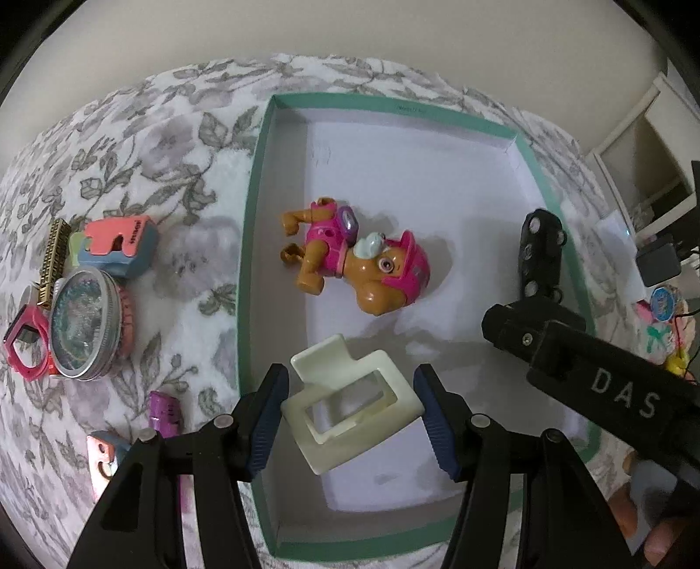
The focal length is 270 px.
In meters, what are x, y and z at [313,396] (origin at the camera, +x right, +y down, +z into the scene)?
(-0.014, 0.039, 0.103)

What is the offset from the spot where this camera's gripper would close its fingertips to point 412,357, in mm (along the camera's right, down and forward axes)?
(35, -3, 14)

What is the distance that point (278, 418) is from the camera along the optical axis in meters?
0.098

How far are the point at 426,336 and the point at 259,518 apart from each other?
0.130m

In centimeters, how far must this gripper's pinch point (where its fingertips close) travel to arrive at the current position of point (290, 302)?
4.8

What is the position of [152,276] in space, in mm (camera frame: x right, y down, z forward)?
(-127, -15, 140)

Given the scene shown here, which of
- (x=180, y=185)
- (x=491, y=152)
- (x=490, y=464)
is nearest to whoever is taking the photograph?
(x=490, y=464)

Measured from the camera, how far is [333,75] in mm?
217

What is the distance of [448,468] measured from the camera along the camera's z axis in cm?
6.8

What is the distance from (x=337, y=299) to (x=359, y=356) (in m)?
0.033

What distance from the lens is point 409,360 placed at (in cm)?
14.3

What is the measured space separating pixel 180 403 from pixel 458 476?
141 millimetres

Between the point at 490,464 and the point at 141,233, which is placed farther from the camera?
the point at 141,233

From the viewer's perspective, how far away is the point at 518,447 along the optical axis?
2.52 inches

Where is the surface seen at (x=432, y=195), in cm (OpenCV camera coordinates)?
(6.1, -7.6, 17.7)

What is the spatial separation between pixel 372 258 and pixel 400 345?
0.054 metres

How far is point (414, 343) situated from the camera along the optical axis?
14.6 centimetres

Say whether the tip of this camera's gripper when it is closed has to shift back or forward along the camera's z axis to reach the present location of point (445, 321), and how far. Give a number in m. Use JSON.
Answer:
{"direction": "forward", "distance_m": 0.022}

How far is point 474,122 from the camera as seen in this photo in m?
0.186

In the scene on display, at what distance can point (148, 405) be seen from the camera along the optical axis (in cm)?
11.8

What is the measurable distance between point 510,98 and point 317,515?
1.726 feet

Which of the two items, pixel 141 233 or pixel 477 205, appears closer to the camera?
pixel 141 233

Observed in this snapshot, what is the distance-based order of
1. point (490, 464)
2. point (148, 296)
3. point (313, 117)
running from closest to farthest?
point (490, 464) → point (148, 296) → point (313, 117)

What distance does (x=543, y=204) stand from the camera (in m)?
0.180

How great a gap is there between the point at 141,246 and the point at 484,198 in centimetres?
24.9

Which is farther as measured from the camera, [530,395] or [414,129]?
[414,129]

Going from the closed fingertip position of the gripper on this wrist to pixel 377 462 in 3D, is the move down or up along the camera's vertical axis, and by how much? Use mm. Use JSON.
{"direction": "down", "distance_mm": 53}
